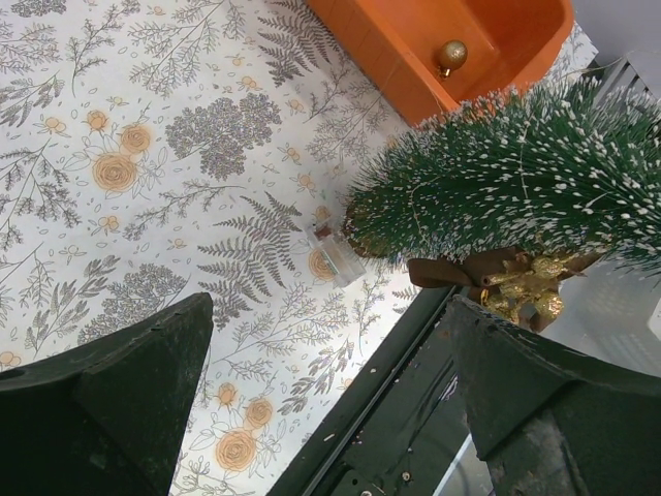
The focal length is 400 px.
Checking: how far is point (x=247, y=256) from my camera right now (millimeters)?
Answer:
434 millimeters
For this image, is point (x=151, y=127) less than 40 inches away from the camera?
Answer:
yes
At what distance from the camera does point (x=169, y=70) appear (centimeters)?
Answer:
43.3 centimeters
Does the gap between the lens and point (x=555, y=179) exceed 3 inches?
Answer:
yes
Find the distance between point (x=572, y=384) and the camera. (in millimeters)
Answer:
71 millimeters
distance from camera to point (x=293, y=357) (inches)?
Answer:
17.1 inches
